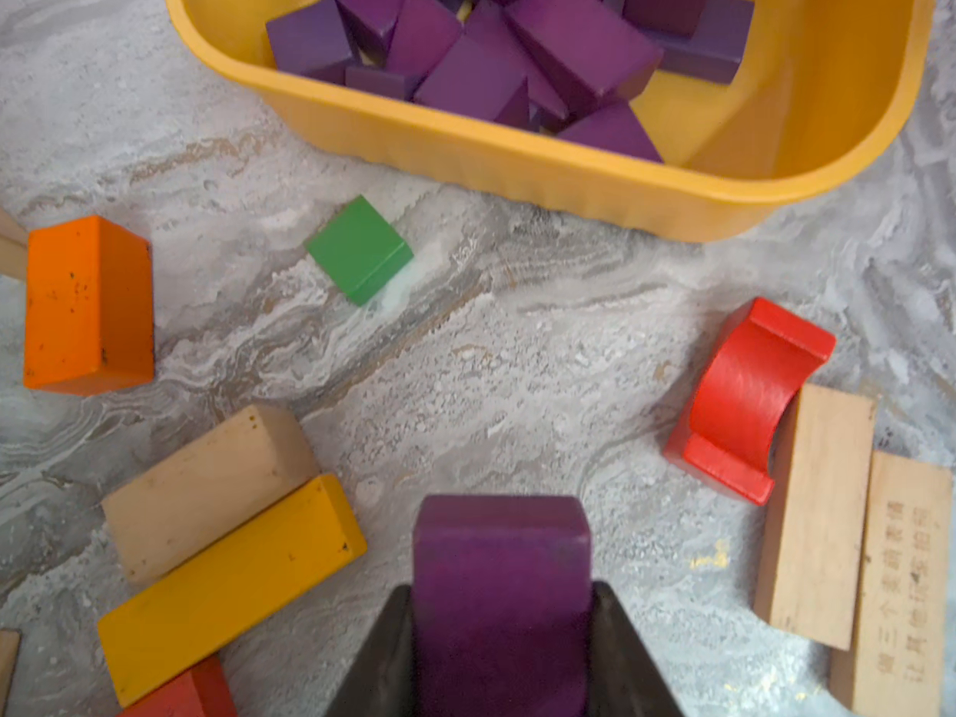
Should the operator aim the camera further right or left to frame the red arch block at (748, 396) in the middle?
Right.

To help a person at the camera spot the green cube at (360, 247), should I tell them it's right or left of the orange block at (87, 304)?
Right.

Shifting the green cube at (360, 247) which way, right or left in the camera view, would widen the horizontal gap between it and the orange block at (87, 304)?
Right.

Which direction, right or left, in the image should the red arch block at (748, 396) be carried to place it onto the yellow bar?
Left.

